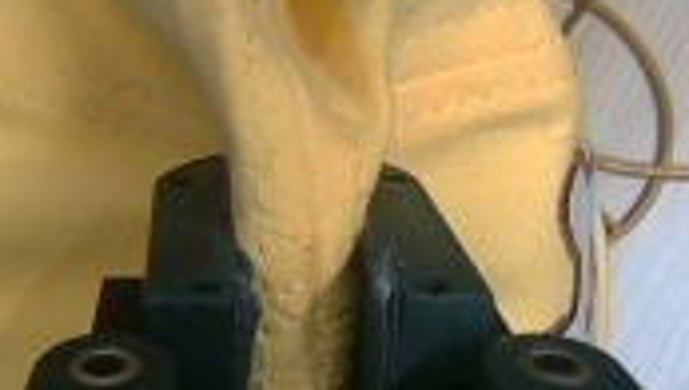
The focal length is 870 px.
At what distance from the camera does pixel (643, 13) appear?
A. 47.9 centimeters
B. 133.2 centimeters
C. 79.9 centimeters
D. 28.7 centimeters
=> A
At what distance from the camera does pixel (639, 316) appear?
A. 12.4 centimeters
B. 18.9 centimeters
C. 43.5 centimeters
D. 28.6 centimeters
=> C
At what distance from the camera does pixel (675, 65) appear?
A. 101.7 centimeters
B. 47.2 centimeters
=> B
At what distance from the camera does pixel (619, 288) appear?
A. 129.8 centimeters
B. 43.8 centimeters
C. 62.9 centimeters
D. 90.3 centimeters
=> B
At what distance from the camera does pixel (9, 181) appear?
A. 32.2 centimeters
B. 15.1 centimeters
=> B
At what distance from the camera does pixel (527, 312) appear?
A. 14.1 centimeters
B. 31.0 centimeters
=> A
